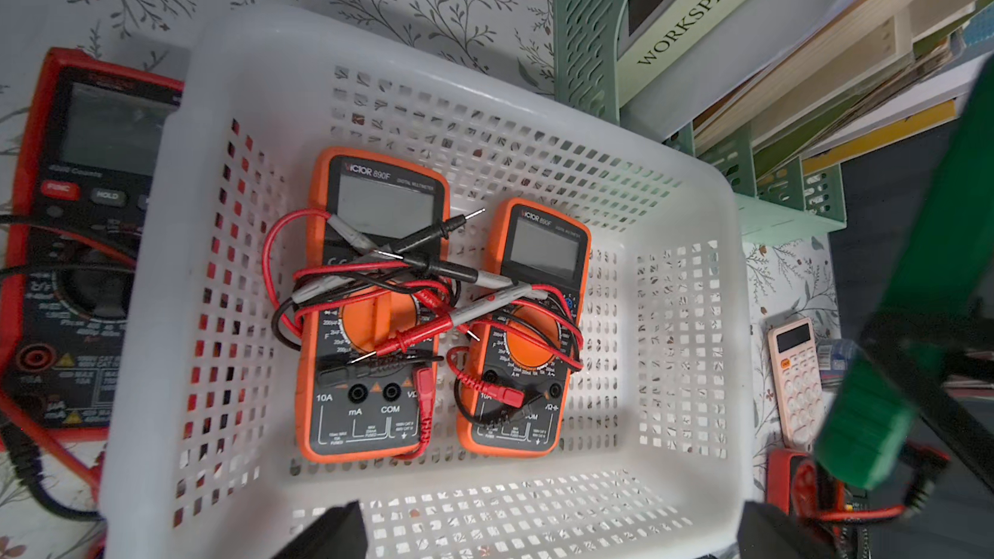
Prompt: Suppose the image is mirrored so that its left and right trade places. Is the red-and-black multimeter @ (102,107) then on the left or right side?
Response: right

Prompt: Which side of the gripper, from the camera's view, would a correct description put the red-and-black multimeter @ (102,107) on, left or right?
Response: left

